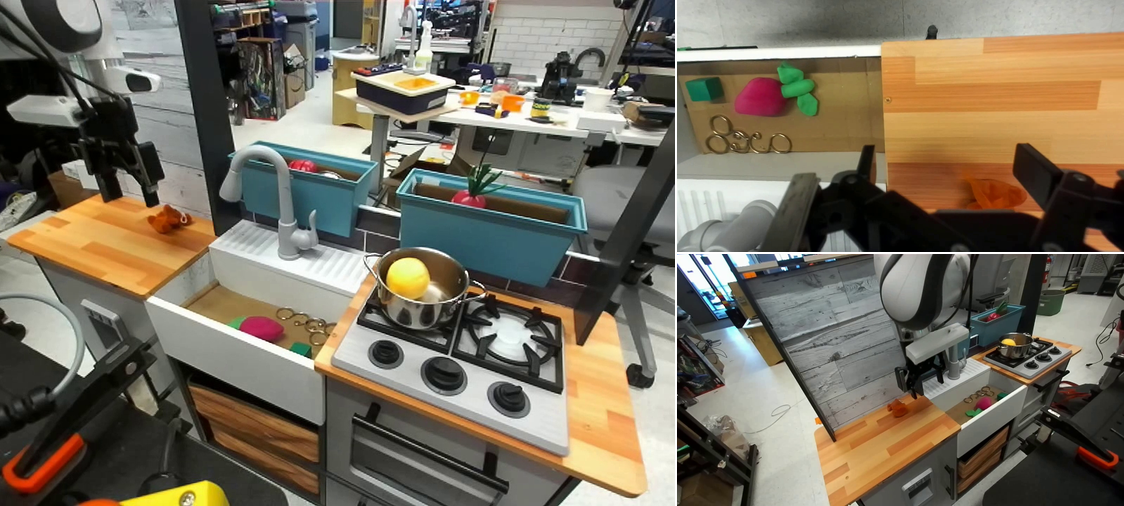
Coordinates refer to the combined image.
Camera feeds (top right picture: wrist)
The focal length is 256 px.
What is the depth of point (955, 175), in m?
0.31
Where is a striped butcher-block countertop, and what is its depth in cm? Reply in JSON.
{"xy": [991, 133], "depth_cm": 29.8}
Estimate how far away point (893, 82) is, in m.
0.28
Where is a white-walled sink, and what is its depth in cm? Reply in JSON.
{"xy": [833, 52], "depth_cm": 29.5}
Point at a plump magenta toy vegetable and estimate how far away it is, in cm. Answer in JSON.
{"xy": [760, 97], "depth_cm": 37.5}
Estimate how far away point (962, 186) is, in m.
0.32
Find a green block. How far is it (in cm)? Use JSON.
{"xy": [705, 89], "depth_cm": 36.5}
